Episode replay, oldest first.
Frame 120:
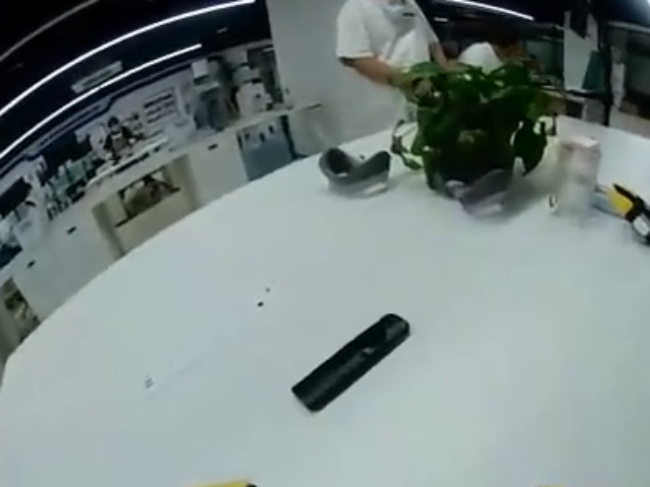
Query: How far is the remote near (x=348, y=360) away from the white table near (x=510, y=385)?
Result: Around 17.2 cm.
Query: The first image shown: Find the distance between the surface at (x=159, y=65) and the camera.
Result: Roughly 330.6 cm from the viewpoint.
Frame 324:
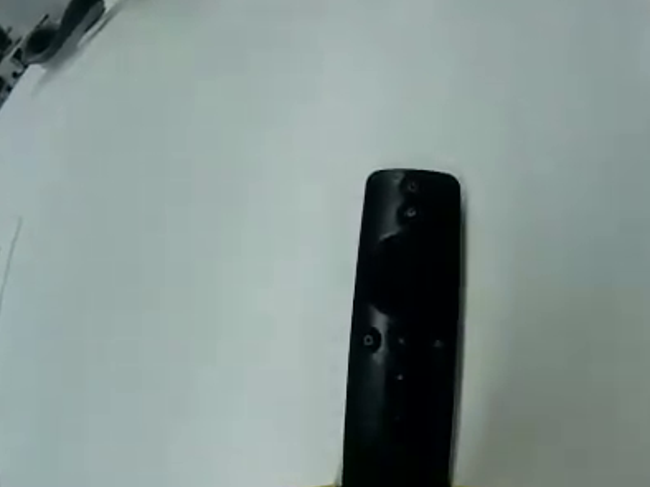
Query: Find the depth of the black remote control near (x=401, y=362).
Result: Approximately 10.3 cm.
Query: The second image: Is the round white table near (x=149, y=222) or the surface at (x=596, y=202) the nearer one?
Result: The surface at (x=596, y=202), it seems.
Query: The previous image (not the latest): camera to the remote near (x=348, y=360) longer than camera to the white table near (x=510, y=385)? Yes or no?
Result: yes
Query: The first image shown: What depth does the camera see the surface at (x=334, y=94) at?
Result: Around 207.2 cm.
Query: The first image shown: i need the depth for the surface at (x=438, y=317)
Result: 38.8 cm from the camera.
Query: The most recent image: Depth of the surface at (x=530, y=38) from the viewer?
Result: It's roughly 17.0 cm from the lens.
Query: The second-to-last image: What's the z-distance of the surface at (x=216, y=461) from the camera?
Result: I'd estimate 29.5 cm.
